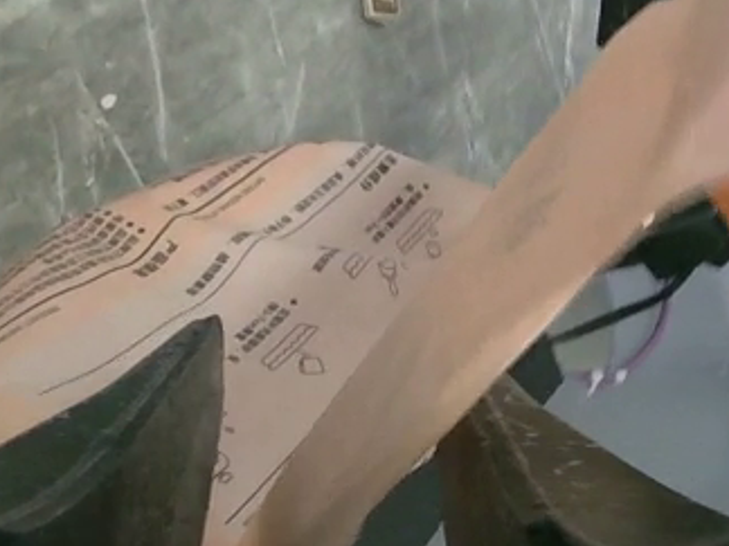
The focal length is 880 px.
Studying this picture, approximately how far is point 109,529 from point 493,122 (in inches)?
19.96

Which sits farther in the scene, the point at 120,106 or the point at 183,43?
the point at 183,43

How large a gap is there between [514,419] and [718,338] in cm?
74.4

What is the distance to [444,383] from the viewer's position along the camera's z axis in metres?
0.119

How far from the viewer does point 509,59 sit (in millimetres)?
594

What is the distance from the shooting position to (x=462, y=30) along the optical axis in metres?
0.555

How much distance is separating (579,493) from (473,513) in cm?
1.2

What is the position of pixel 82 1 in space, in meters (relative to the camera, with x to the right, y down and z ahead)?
(-0.112, -0.108, 0.345)

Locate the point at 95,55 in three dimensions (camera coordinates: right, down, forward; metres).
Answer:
(-0.107, -0.087, 0.347)

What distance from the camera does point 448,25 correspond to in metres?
0.545

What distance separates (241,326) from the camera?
22.7cm

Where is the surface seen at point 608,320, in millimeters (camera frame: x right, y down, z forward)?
(160, 31, 580)

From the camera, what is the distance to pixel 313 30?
1.466ft

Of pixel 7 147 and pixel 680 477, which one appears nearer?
pixel 7 147

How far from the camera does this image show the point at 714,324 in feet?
2.555

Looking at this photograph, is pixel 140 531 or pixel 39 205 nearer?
pixel 140 531

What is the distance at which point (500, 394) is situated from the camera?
0.113 m

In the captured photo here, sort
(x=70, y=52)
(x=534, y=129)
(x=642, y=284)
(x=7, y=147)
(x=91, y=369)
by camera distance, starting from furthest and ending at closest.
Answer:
(x=642, y=284)
(x=534, y=129)
(x=70, y=52)
(x=7, y=147)
(x=91, y=369)

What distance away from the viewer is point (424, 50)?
0.520 metres

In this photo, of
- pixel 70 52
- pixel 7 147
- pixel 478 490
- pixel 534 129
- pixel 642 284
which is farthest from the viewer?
pixel 642 284

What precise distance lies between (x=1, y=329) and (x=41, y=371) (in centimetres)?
2.1

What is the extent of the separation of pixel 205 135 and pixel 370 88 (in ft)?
0.406

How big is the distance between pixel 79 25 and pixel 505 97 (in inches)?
12.44
